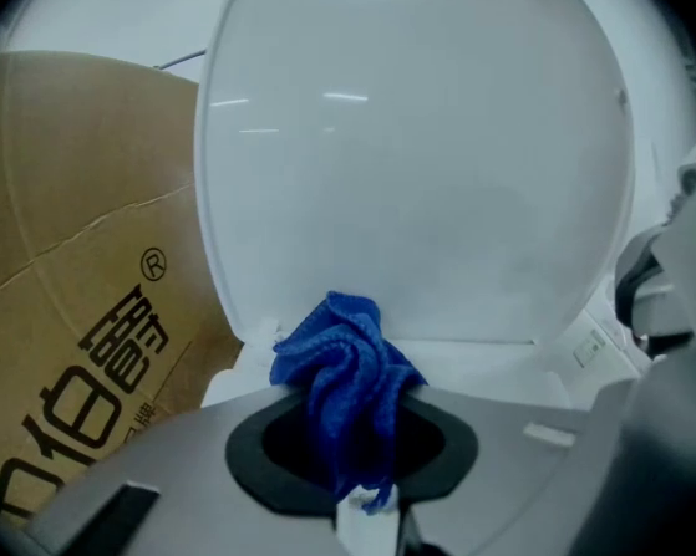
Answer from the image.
Range to the surface at x=300, y=260?
A: 11.5 cm
B: 8.1 cm
C: 16.1 cm
D: 22.7 cm

A

Assess if the surface at x=462, y=147 is at a larger distance from the camera than the surface at x=488, y=255.
A: Yes
B: No

B

I need to know: is the surface at x=379, y=118 nearer the camera than the surface at x=432, y=233 is?
A: No
B: Yes

B

What depth does the camera see the surface at x=230, y=373 at?
A: 19.5 cm
B: 11.4 cm

B

Tell me how far it is between the surface at x=473, y=284 and the surface at x=379, y=118.
A: 21.8 cm
B: 7.1 cm
C: 12.4 cm

C

What is the depth value of the surface at x=473, y=284?
A: 8.8 cm
B: 12.6 cm

B

Between the surface at x=432, y=233 and the surface at x=230, y=373, how far is it?
A: 16.8 cm
B: 4.6 cm
C: 8.8 cm
D: 32.2 cm

A

